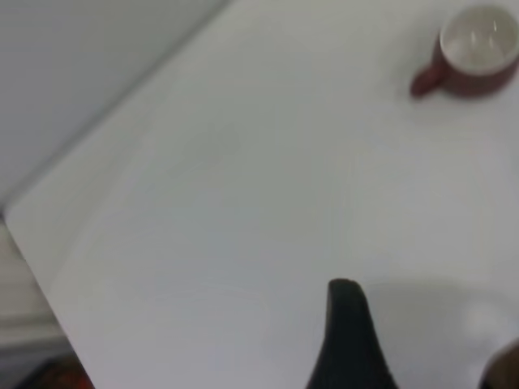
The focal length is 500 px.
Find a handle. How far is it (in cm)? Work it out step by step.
Position in the image: (430, 79)
Opposite edges: (411, 92), (447, 66)
Apparent size = sqrt((447 - 411)**2 + (92 - 66)**2) = 44 px
Actual size ~ 5.0 cm
Distance from the camera = focal length * actual size / apparent size = 500 * 5.0 / 44 = 56.8 cm
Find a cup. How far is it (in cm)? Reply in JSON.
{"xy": [474, 61], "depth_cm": 56.7}
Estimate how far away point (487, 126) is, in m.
0.58
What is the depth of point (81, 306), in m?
0.72
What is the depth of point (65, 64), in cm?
65.3
